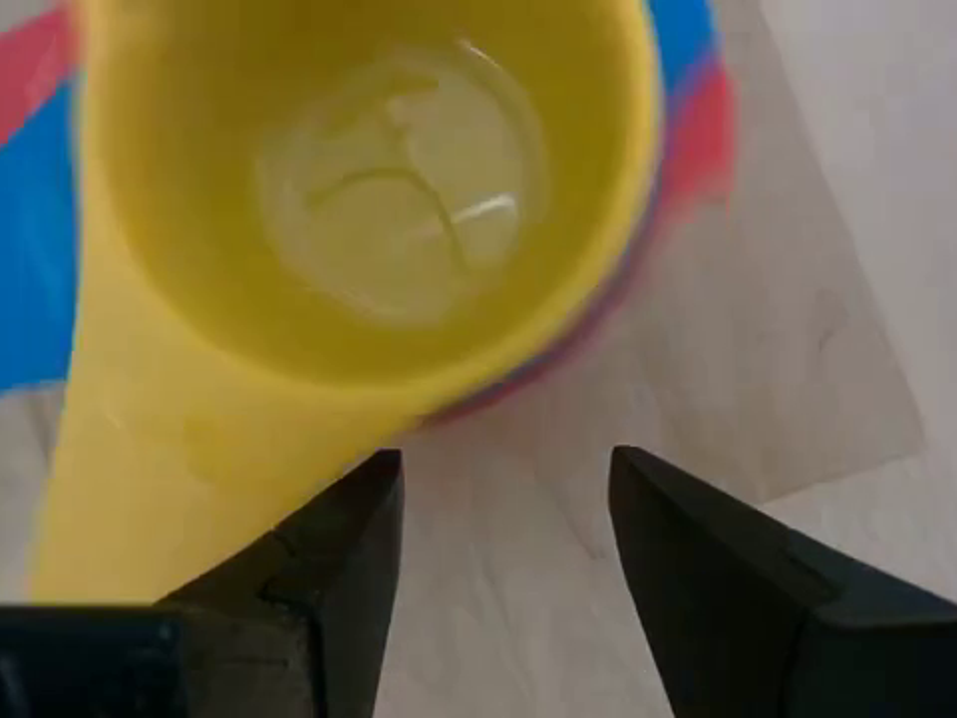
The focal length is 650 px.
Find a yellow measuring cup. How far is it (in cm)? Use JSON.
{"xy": [365, 162], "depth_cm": 12.5}
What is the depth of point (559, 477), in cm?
14.0
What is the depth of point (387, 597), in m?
0.09
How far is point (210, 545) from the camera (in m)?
0.10
